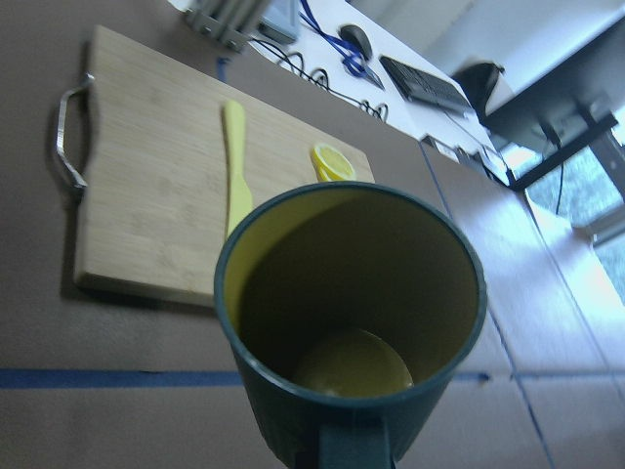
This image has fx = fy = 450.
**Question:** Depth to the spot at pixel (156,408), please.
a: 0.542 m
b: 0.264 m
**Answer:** b: 0.264 m

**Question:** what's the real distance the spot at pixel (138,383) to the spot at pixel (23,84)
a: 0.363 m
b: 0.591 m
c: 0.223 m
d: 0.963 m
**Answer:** c: 0.223 m

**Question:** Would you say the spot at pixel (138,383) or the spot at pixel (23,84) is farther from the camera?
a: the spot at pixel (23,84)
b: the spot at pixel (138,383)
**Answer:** a: the spot at pixel (23,84)

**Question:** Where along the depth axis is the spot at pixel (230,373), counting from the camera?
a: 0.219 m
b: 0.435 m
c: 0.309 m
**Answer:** c: 0.309 m

